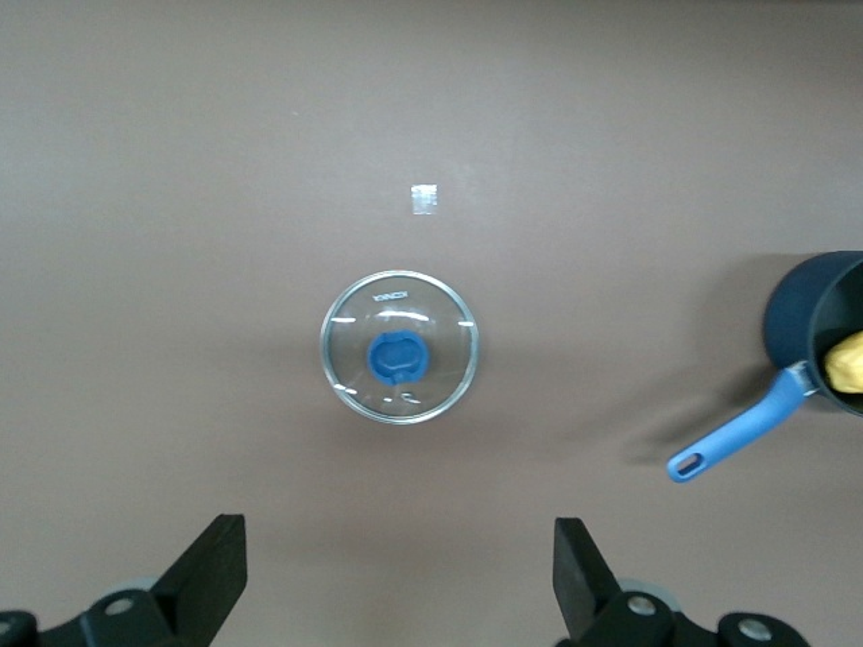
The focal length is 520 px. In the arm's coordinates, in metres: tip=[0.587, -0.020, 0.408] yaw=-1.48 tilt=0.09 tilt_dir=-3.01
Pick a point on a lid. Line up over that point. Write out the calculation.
Lid: at (399, 336)
Spot straight below the gripper: (424, 318)
Error right in the picture ≈ -0.024 m
Error up in the picture ≈ -0.010 m
Picture right, in the arm's axes = (cos(yaw), sin(yaw)) = (cos(-1.48), sin(-1.48)) = (0.091, -0.996)
Picture up, in the arm's axes = (-sin(yaw), cos(yaw)) = (0.996, 0.091)
Move = error right · picture right + error up · picture up = -0.024 · (0.091, -0.996) + (-0.010) · (0.996, 0.091) = (-0.012, 0.023) m
Target = tip + move = (0.587, -0.020) + (-0.012, 0.023) = (0.575, 0.003) m
Distance to move = √((-0.012)² + 0.023²) = 0.026 m
Lined up already (within 0.02 m)? 0.026 ≥ 0.02, so no
